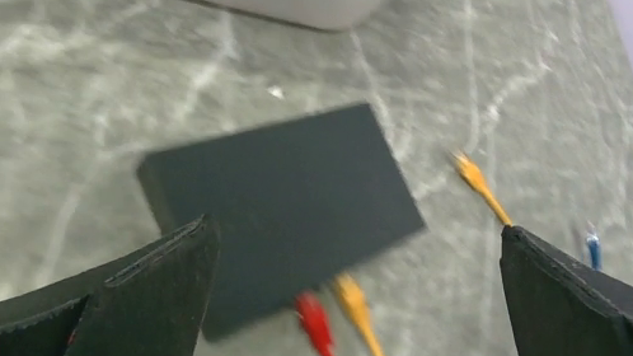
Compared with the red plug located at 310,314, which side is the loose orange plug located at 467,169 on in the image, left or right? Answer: right
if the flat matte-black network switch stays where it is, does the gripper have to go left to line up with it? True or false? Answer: true
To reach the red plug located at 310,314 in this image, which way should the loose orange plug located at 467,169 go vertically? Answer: down
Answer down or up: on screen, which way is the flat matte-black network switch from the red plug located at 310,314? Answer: up
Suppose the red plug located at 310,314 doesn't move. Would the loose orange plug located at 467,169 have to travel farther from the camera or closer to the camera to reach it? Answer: closer
